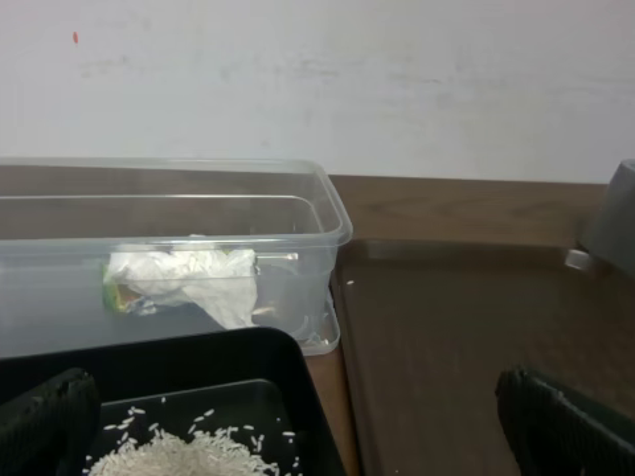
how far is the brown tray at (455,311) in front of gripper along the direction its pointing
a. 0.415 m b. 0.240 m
b
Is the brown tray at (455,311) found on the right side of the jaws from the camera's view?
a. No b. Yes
b
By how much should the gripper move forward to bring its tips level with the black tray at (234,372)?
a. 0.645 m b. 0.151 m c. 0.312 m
b
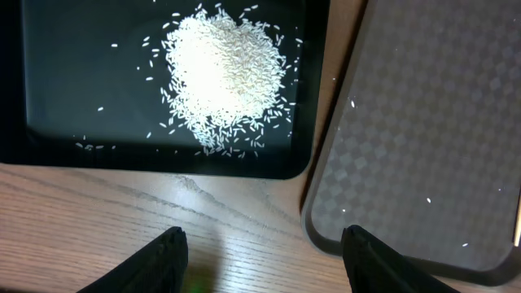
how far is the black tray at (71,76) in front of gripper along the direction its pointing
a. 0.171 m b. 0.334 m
a
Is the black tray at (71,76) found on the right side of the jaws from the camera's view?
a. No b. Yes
a
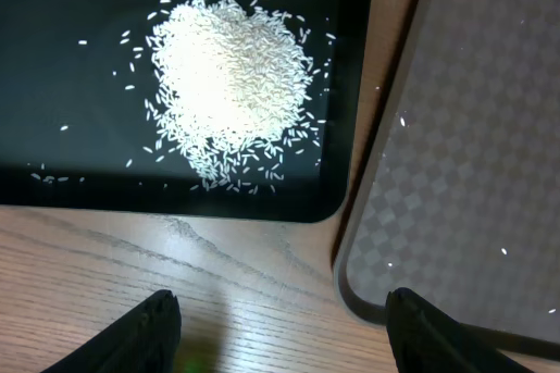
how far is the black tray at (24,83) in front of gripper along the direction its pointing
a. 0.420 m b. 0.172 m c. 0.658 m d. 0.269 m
b
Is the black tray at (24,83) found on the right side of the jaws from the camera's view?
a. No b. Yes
a
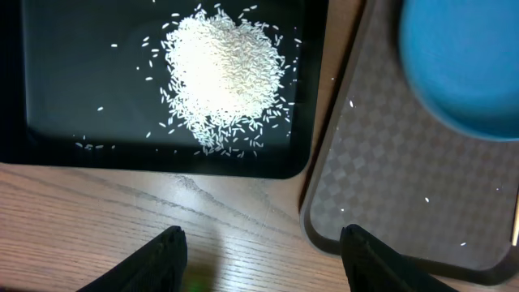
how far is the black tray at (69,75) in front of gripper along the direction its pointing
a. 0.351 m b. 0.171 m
b
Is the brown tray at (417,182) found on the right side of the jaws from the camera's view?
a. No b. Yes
b
